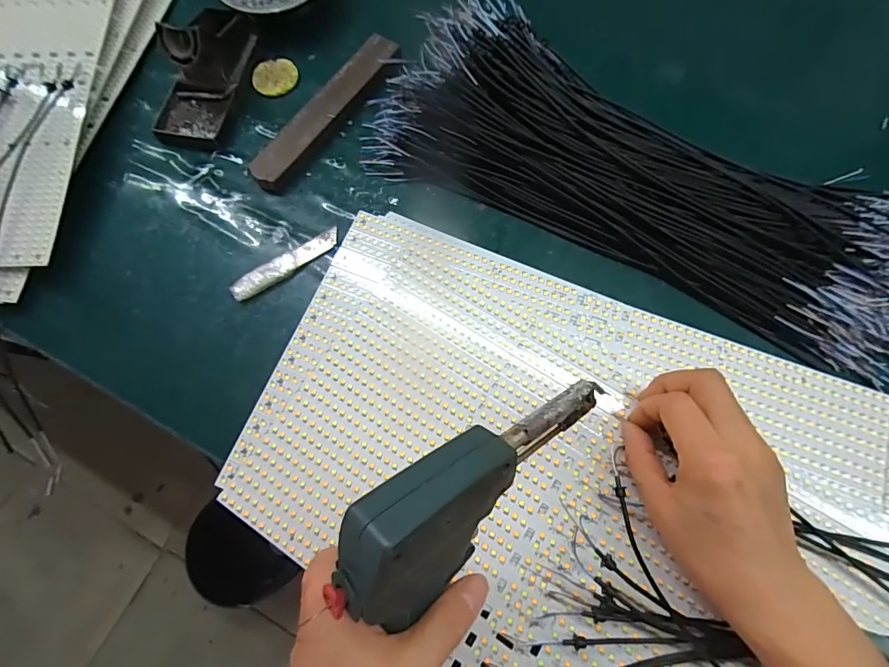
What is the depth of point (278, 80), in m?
0.457
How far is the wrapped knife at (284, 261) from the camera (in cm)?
39.3
